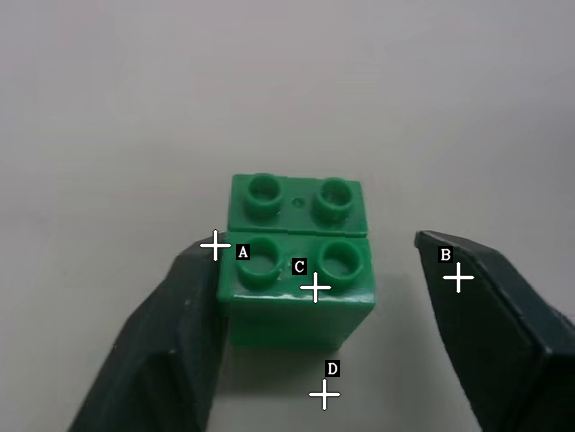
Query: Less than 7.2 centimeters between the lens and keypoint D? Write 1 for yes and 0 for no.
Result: 0
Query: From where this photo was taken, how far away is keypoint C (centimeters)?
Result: 7.5 centimeters.
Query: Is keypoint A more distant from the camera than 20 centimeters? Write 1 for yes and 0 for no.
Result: 0
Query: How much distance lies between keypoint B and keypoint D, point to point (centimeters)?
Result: 4.6 centimeters.
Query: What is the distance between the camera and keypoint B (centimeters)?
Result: 7.9 centimeters.
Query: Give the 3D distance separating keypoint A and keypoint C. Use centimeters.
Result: 2.9 centimeters.
